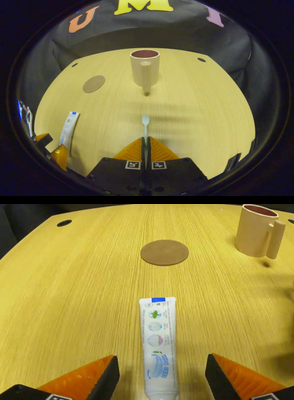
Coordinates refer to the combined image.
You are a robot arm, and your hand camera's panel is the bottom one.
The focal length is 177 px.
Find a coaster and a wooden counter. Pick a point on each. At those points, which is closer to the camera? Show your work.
Coaster: at (164, 252), depth: about 30.1 cm
Wooden counter: at (43, 306), depth: about 21.3 cm
Comparison: 21.3 < 30.1
Answer: wooden counter
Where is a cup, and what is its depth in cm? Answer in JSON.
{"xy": [256, 231], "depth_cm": 26.1}
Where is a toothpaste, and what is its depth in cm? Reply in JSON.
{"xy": [160, 351], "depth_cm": 15.7}
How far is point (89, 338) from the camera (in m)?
0.182
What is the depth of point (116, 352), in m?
0.171
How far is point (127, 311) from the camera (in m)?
0.212
